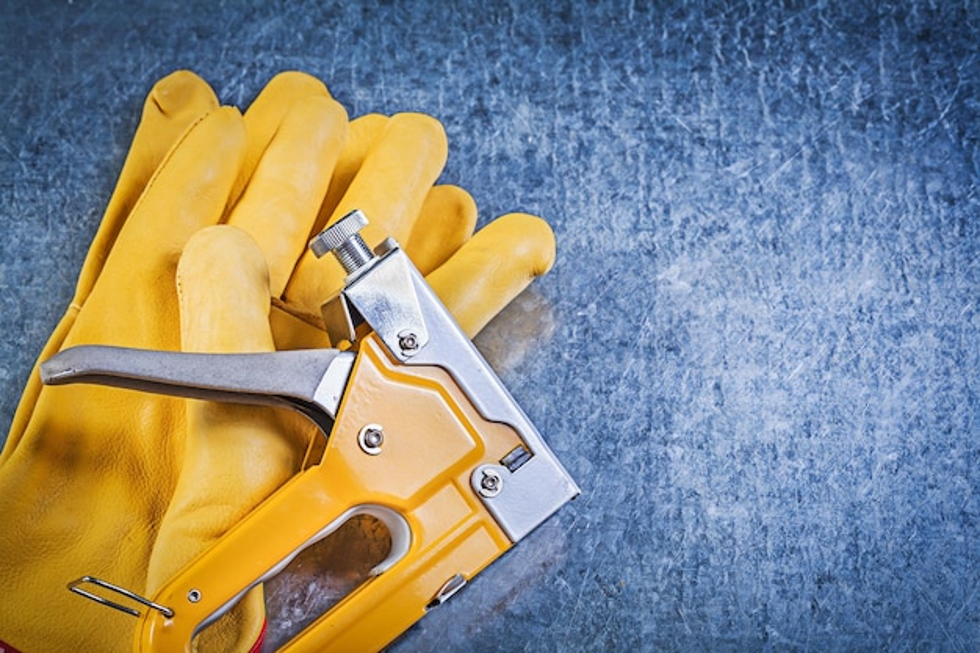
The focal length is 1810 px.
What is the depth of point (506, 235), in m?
0.680
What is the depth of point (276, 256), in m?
0.659
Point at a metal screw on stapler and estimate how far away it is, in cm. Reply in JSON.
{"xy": [345, 241], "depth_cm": 60.5}
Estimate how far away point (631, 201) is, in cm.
72.1
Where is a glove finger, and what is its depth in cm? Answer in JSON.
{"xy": [163, 238], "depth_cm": 65.7}
